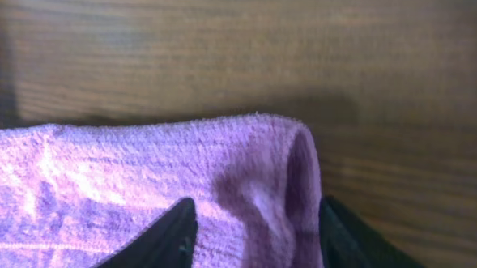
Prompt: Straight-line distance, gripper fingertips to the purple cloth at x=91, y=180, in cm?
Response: 9.6cm.

